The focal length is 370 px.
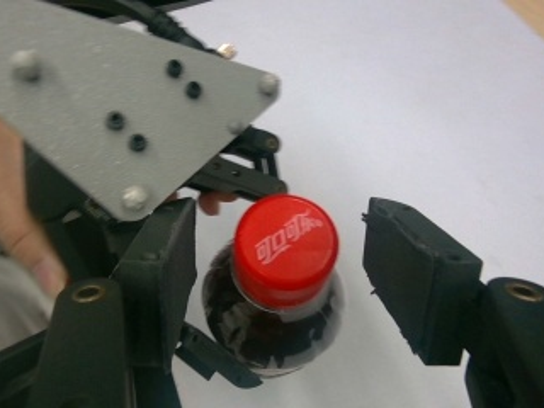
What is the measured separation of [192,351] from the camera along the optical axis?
0.14m

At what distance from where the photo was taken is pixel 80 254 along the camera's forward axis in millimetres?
114

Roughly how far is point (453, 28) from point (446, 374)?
1.253ft

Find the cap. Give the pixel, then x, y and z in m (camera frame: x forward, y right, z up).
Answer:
(283, 238), at (0.090, 0.002, -0.008)

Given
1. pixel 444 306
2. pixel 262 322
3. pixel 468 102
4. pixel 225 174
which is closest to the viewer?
pixel 444 306

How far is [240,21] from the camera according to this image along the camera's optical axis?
0.44 metres

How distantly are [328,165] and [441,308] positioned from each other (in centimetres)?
27.4

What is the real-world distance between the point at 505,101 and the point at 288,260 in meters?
0.41

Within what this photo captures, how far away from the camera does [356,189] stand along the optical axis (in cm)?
34.8

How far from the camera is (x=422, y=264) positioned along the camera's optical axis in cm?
9.6

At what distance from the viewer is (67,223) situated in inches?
4.39

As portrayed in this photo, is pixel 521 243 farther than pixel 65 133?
Yes

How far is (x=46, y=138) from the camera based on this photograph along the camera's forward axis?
0.07 metres

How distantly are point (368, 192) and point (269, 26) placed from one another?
240 mm

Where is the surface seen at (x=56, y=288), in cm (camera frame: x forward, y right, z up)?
(12.3, -7.5, -2.9)

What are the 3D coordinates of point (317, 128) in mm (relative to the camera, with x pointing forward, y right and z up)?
(377, 45, 76)

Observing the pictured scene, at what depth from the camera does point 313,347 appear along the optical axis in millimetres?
133

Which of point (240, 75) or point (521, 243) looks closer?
point (240, 75)
